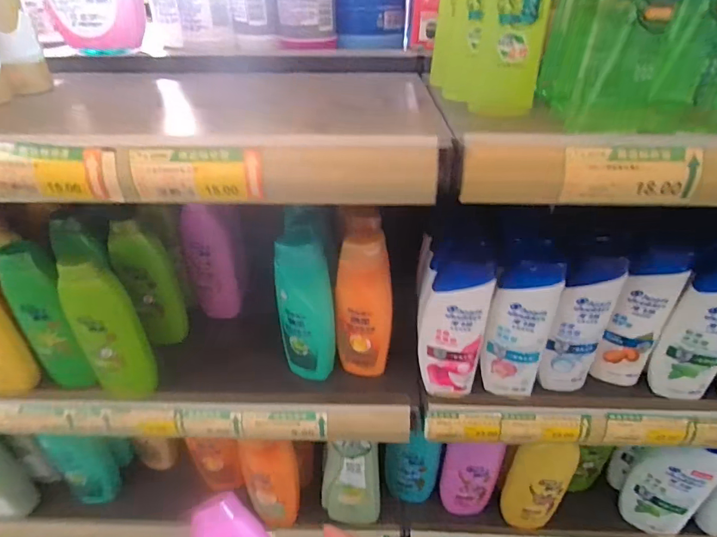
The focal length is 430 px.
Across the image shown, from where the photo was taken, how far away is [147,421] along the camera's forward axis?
1.453 feet

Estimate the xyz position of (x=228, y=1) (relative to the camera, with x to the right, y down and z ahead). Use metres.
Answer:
(-0.167, -0.343, 0.548)

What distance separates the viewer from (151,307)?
0.47 metres

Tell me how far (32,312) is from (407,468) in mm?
465

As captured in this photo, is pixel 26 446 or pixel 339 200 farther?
pixel 26 446

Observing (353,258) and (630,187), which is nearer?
(630,187)

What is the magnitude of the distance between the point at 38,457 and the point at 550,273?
2.350ft

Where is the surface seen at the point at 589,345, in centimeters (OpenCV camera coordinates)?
(22.7, 7.6, 41.9)

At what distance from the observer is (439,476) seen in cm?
59.1

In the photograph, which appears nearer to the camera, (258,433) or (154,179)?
(154,179)

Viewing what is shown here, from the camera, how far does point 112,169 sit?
0.29 meters

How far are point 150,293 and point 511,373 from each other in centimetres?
38.8

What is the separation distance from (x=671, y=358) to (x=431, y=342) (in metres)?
0.24

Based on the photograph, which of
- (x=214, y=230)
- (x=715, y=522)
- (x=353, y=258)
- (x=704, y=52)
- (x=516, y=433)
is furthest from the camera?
(x=715, y=522)

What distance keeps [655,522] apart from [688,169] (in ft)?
1.68

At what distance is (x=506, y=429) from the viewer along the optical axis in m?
0.43

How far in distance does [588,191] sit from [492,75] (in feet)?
0.37

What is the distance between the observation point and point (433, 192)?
288 millimetres

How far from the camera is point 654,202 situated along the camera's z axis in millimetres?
287

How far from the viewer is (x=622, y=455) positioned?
0.60 m

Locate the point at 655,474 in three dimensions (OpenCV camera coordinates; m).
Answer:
(0.374, 0.259, 0.536)

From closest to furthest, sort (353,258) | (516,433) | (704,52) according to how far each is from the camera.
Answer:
1. (704,52)
2. (353,258)
3. (516,433)

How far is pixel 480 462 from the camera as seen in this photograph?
0.54 meters
